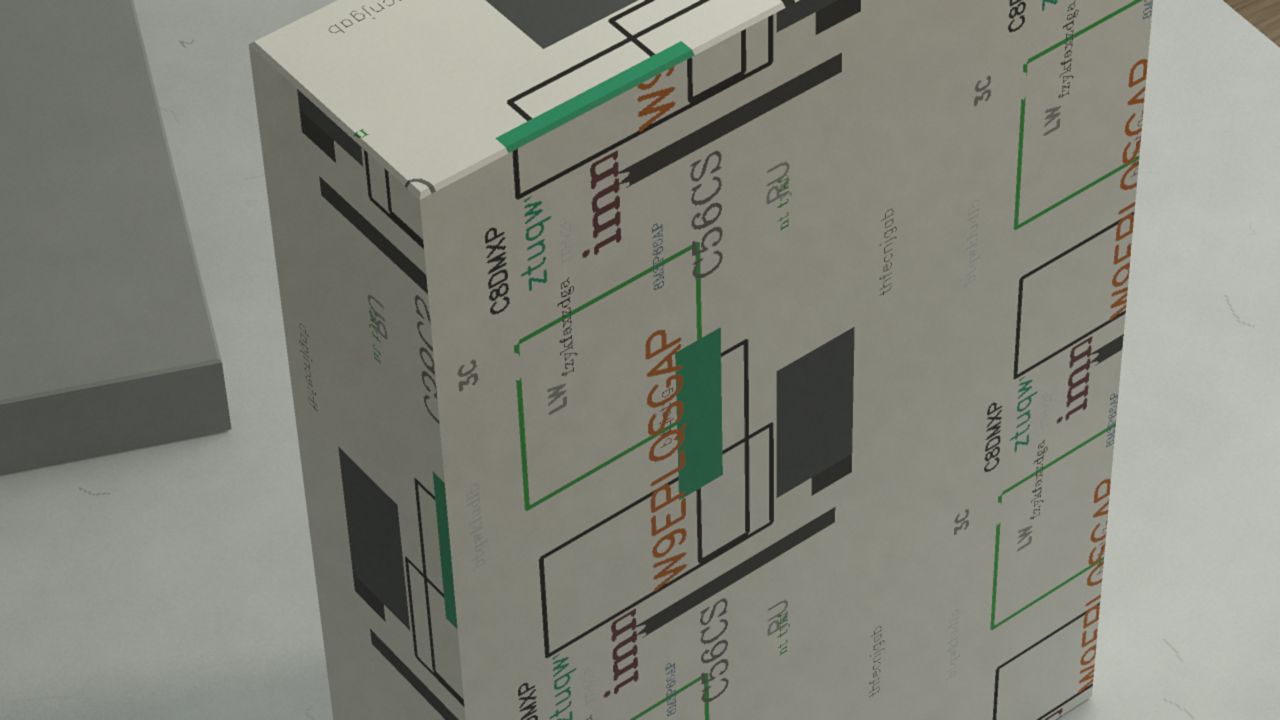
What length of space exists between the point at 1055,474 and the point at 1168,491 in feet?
0.40

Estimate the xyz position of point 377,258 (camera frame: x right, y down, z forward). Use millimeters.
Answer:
(-46, -18, 683)

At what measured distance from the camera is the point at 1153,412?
3.199 feet

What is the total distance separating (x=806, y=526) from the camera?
79.0cm

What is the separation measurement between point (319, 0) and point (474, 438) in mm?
415

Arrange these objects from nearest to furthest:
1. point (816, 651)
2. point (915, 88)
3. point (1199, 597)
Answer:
1. point (915, 88)
2. point (816, 651)
3. point (1199, 597)

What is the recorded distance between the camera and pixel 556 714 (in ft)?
2.53

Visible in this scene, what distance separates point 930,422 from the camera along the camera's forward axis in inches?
31.39

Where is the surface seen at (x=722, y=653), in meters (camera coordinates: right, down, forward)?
(0.017, 0.060, 0.797)

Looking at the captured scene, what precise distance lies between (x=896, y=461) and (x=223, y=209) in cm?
29.6

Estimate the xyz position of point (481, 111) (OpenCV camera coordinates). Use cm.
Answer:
(-2.7, -4.3, 67.0)

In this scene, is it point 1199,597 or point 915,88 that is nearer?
point 915,88

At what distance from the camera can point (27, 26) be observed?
3.454ft

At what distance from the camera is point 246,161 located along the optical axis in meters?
1.05

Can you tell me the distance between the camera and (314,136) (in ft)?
2.23

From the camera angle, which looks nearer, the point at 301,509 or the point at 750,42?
the point at 750,42

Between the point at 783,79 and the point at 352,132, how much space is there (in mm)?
83

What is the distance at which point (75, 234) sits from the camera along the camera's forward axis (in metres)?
0.99

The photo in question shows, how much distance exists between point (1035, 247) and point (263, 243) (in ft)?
0.99

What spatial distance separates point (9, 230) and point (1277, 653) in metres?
0.34

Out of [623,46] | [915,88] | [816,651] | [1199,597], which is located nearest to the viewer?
[623,46]

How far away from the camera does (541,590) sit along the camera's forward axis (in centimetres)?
74.4
